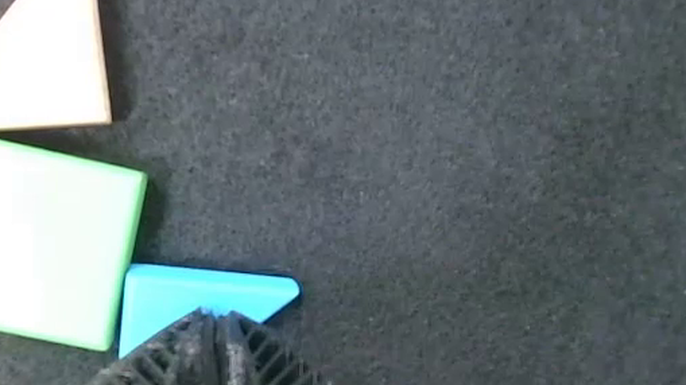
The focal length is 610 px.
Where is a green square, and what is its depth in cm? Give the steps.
Location: (35, 224)
Edges: (12, 333), (50, 152)
Size in pixels = sqrt((50 - 12)**2 + (333 - 152)**2) = 185 px
Real size ~ 3.5 cm
Depth = focal length * real size / size in pixels = 610 * 3.5 / 185 = 11.5 cm
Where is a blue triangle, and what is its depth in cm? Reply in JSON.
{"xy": [161, 294], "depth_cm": 11.7}
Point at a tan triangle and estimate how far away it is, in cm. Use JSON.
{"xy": [35, 74], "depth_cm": 11.5}
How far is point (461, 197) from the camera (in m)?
0.127
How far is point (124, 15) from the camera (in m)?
0.119
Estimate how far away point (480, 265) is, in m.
0.130
